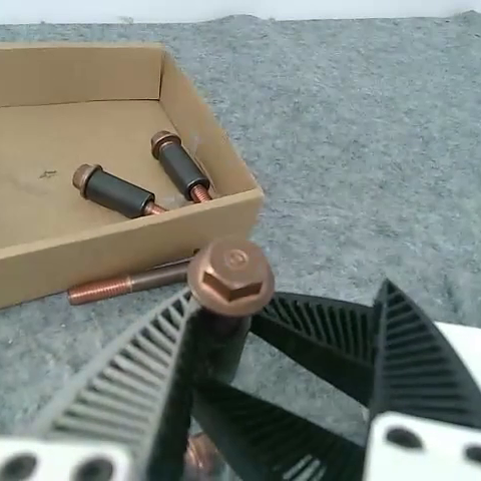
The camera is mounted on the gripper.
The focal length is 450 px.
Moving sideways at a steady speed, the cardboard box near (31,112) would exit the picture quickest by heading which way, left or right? left
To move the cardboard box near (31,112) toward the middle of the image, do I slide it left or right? right
